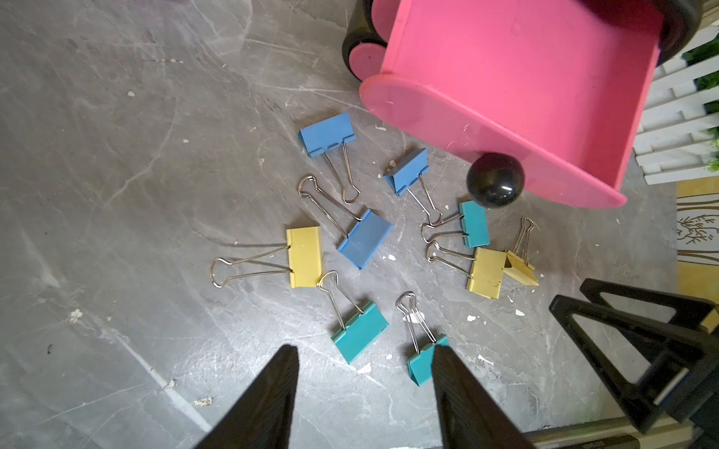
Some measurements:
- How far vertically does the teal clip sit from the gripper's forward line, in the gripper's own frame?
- Nudge it 15.5 cm down.
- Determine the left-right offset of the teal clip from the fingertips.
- Probably 6.3 cm right.
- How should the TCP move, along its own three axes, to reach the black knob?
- Travel 7.2 cm right, 4.5 cm up and 6.7 cm forward.
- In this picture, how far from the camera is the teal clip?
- Approximately 25.8 cm.
